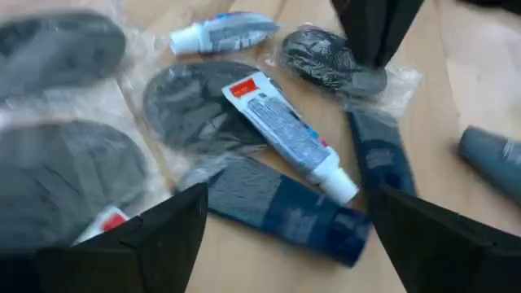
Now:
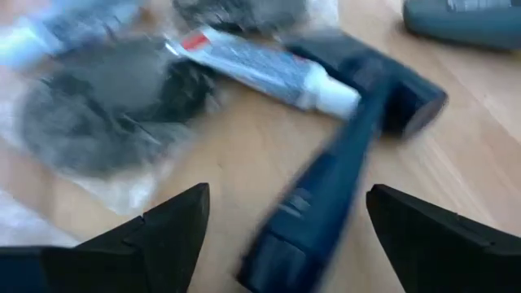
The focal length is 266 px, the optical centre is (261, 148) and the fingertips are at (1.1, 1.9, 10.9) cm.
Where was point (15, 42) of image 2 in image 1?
[187, 37]
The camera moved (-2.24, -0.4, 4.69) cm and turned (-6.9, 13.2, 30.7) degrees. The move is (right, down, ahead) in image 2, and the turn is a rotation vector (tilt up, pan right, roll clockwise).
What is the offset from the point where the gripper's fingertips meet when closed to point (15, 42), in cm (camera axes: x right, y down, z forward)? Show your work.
Same point in image 1: (187, 37)
Lens distortion: small, but there's too little parallax to triangulate reliably
Depth by eye: about 13.5 cm
Right of the camera = (x - centre x) * depth / focal length = (15 - 261) * 13.5 / 266 = -12.5 cm
Down from the camera = (y - centre y) * depth / focal length = (42 - 148) * 13.5 / 266 = -5.4 cm
From the fingertips = (right, down, depth) - fingertips = (-12.5, -5.4, 13.5) - (1.1, 1.9, 10.9) = (-13.6, -7.3, 2.6) cm
Between the fingers? no
